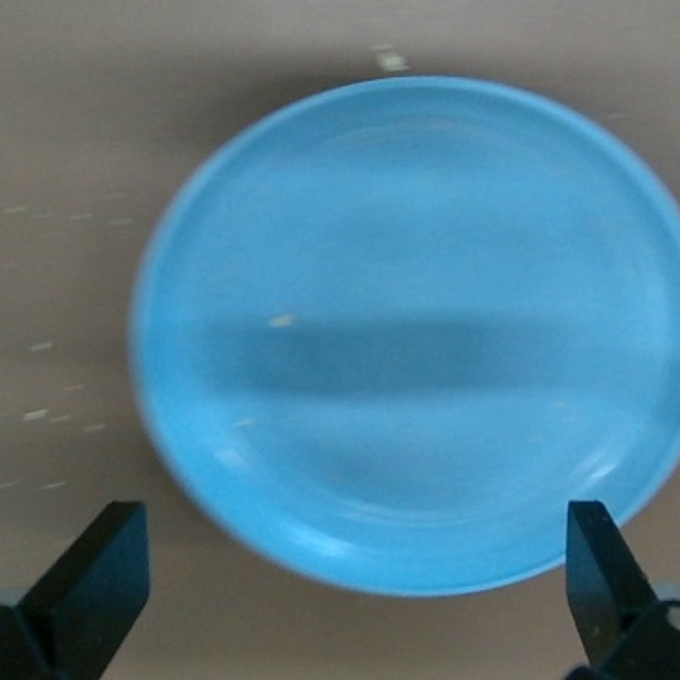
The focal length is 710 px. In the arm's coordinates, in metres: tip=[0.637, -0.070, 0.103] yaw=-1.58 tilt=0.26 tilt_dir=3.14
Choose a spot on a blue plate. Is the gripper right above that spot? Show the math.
Blue plate: pixel (425, 298)
Spot straight below the gripper: (376, 319)
Offset right in the picture: about 0.019 m
Offset up in the picture: about 0.007 m
Picture right, in the arm's axes = (cos(yaw), sin(yaw)) = (cos(-1.58), sin(-1.58)) = (-0.009, -1.000)
Picture up, in the arm's axes = (-sin(yaw), cos(yaw)) = (1.000, -0.009)
Move = offset right * picture right + offset up * picture up = 0.019 * (-0.009, -1.000) + 0.007 * (1.000, -0.009) = (0.007, -0.019) m
New position = tip + move = (0.637, -0.070) + (0.007, -0.019) = (0.644, -0.089) m
Length of the move = sqrt(0.007^2 + (-0.019)^2) = 0.02025 m
Lined up (within 0.02 m)? 0.02025 >= 0.02, so no
